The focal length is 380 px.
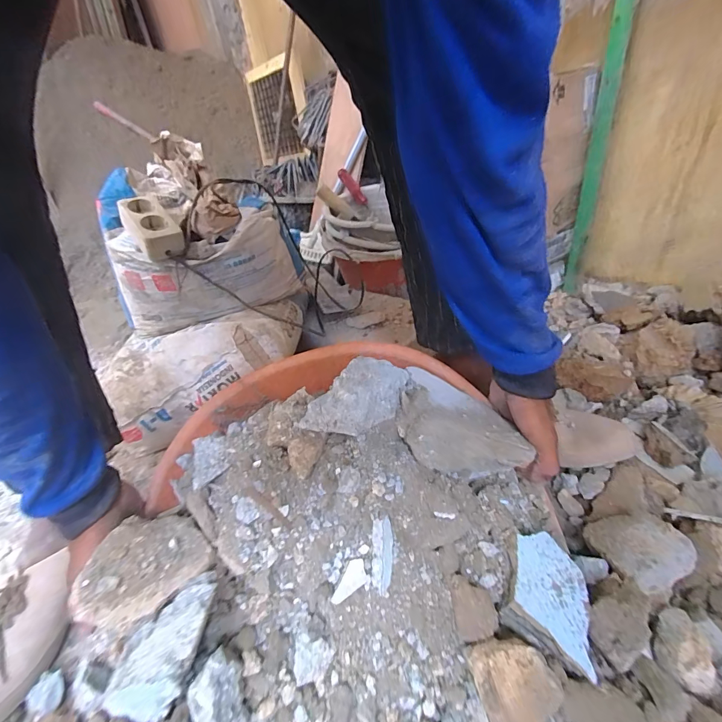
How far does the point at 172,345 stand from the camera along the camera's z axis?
2.036 feet

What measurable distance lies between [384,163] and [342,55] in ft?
0.390

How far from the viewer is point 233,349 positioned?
1.850 ft

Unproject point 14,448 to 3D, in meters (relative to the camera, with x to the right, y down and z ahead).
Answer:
(-0.252, 0.063, 0.277)

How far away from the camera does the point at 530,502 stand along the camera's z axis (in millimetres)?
385

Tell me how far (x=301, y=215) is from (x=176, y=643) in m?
1.092

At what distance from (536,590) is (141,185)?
839 mm

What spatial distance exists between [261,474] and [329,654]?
15.9 cm

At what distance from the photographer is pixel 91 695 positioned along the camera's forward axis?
1.118ft

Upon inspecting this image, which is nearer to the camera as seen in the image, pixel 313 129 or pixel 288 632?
pixel 288 632

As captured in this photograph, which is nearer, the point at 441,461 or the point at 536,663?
the point at 536,663

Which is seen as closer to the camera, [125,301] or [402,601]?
[402,601]

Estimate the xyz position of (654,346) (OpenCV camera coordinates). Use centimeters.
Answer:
(46.9, -2.4, 60.9)

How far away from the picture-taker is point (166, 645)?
278 millimetres

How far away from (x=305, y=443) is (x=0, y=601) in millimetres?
376

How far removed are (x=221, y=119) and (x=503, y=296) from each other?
2.163 m

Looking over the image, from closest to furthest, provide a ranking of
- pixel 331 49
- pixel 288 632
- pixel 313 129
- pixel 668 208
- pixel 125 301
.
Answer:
pixel 288 632
pixel 331 49
pixel 125 301
pixel 668 208
pixel 313 129

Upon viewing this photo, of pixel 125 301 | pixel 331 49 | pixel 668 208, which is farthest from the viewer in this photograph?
pixel 668 208

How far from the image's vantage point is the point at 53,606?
418 mm

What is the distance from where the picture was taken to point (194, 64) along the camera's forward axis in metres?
2.055

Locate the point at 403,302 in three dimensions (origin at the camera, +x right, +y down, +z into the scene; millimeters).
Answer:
(89, -122, 801)

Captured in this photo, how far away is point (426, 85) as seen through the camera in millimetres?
220

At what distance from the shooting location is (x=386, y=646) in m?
0.309
